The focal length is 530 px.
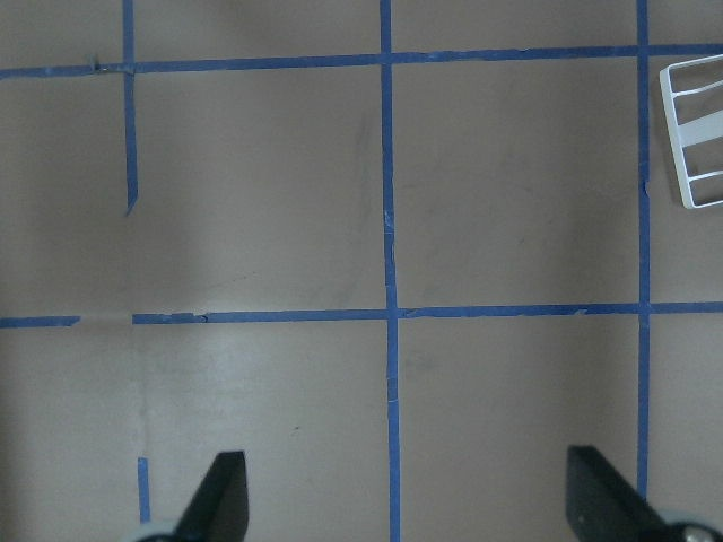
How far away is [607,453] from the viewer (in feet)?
1.66

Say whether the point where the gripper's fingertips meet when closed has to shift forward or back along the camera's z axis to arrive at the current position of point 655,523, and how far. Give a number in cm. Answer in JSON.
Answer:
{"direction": "back", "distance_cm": 5.0}

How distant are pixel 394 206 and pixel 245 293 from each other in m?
0.17

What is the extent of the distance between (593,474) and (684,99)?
0.47 metres

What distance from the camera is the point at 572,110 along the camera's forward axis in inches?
19.20

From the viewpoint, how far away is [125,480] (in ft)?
1.70

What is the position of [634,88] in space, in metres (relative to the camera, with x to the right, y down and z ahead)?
(0.250, -0.169, 0.485)

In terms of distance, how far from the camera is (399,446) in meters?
0.51

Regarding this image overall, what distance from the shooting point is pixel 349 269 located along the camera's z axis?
50.1cm

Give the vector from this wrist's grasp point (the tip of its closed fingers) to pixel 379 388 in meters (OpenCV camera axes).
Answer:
(0.003, 0.056, 0.347)

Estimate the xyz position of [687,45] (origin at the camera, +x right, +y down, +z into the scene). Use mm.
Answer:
(298, -208, 481)

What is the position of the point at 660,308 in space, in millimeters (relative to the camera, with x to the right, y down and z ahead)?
(280, 36, 496)

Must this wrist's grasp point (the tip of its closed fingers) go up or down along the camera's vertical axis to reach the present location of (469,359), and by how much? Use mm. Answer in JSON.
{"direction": "down", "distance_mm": 27}

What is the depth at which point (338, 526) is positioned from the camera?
1.690ft

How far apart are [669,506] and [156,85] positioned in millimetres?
636

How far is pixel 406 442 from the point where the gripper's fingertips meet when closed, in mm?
366

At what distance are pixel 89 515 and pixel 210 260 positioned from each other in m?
0.28

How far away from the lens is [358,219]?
0.50 meters

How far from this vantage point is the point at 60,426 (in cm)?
51.7

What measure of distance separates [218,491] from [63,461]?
1.625 ft

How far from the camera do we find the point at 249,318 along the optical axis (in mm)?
506

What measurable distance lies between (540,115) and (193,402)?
42.9 cm
